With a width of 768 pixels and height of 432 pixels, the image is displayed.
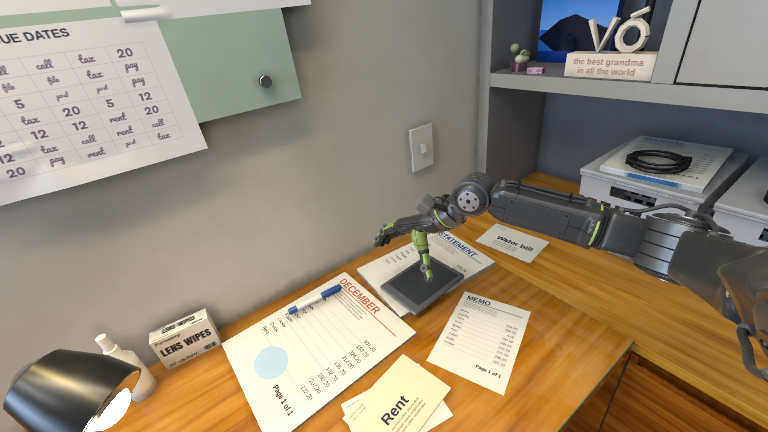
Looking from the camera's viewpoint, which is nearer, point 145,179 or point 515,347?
point 145,179

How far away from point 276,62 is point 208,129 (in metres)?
0.178

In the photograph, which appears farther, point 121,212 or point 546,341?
point 546,341

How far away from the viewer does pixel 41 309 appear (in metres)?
0.575

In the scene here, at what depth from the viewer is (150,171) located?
0.595 metres

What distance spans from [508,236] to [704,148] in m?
0.495

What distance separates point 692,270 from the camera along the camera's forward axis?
13.69 inches

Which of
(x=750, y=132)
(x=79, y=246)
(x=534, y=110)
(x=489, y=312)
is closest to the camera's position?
(x=79, y=246)

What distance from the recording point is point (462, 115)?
1003 millimetres

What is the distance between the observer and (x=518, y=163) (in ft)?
3.954

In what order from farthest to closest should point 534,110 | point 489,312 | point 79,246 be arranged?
point 534,110 > point 489,312 > point 79,246

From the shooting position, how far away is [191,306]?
2.389 ft

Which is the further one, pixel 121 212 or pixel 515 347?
pixel 515 347

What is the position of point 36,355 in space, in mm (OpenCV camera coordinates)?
(-617, 248, 595)

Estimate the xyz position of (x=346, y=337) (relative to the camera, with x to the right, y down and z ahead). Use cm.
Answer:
(-8.0, 26.0, 71.7)

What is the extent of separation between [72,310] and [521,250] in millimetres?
982

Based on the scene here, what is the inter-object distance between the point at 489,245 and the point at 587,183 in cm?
28.6

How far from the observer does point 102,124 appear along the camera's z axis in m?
0.511

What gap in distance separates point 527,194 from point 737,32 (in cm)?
43.5

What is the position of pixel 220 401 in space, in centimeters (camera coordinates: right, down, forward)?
(-30.9, 35.0, 63.3)

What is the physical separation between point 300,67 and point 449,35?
0.422m

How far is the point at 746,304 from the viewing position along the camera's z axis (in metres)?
0.243

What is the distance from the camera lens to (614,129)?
102.3cm
